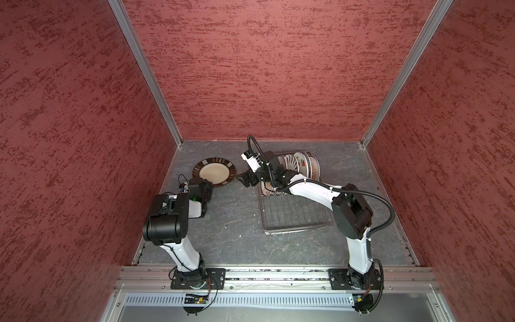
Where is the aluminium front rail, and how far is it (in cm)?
(245, 285), 73.8 cm
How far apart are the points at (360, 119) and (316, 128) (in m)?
0.260
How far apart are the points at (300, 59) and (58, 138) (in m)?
0.901
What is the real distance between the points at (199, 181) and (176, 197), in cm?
22.0
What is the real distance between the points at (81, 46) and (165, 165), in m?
0.642
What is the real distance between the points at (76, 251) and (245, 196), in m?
0.630
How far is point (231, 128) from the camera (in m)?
1.195
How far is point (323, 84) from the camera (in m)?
0.978
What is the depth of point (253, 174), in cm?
80.0
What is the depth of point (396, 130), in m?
1.003
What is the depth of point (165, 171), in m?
1.121
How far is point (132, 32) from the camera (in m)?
0.798
